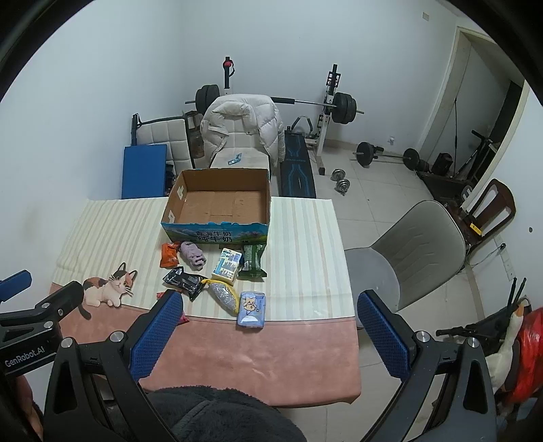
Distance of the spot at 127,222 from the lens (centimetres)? 68.1
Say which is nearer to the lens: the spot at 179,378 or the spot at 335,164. spot at 179,378
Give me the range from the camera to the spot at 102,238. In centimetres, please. 62.6
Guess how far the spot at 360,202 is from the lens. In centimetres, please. 178.2
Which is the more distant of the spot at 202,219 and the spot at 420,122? spot at 420,122
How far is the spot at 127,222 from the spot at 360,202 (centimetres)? 177.8
